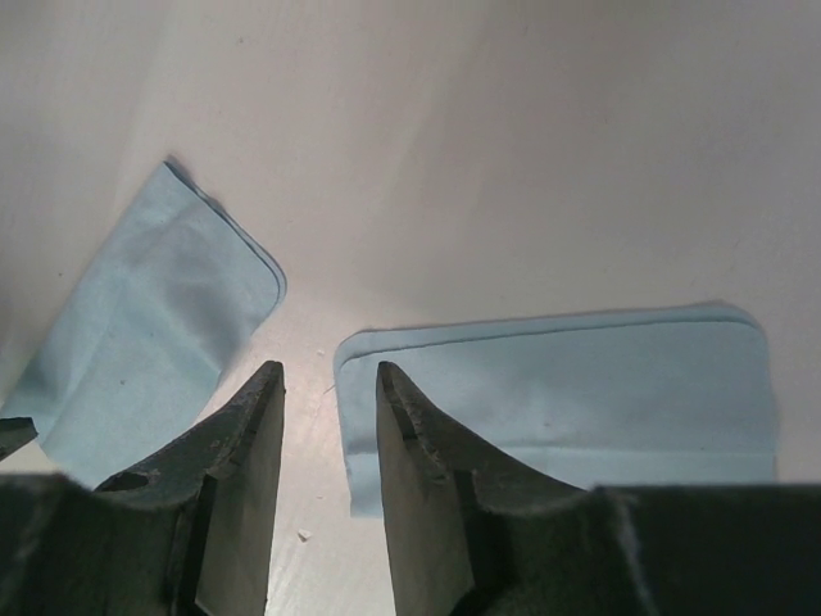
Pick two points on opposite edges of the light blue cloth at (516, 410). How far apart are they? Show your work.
True size ≈ 13.6 cm
Edge pixels: (342, 426), (771, 389)
Apparent size = √((771 - 342)² + (426 - 389)²) = 431 px
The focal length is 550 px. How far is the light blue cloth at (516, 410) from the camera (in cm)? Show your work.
Depth = focal length × true size / apparent size = 550 × 13.6 / 431 = 17.4 cm
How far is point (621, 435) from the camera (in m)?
0.178
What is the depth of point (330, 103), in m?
0.184
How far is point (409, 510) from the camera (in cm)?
8.1
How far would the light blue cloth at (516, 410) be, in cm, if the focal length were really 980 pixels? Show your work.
Depth = focal length × true size / apparent size = 980 × 13.6 / 431 = 30.9 cm
